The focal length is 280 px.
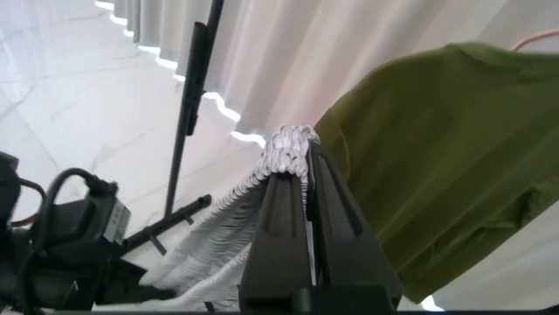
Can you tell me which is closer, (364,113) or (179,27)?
(364,113)

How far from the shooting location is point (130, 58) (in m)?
1.581

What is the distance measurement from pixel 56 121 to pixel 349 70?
1.192 metres

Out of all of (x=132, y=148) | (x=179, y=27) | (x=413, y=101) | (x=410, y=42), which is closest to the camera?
(x=413, y=101)

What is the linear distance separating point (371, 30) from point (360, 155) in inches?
31.04

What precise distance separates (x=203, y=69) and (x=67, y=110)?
925 millimetres

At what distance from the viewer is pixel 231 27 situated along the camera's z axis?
51.73 inches

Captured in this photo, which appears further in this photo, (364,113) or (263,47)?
(263,47)

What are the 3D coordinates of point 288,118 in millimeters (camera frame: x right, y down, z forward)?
(50, -182, 1327)

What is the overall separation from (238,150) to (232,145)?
1.39 inches

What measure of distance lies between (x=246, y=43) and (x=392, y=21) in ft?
2.113

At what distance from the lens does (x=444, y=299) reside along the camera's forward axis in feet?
3.826

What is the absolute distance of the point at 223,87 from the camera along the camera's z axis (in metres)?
1.505

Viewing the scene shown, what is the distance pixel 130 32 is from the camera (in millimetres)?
1738

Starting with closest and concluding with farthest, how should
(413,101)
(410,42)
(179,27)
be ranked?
(413,101), (410,42), (179,27)

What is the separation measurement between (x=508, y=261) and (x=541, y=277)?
0.095 meters

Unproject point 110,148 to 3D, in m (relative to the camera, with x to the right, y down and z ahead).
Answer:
(-0.678, -0.037, 1.135)

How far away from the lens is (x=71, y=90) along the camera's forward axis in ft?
4.165

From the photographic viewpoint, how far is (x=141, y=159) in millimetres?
1148

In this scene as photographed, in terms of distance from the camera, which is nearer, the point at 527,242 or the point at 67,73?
the point at 527,242

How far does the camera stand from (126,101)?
52.76 inches

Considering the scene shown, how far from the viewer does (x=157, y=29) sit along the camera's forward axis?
1616 millimetres

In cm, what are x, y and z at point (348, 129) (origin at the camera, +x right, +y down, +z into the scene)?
(7.8, -3.2, 31.6)
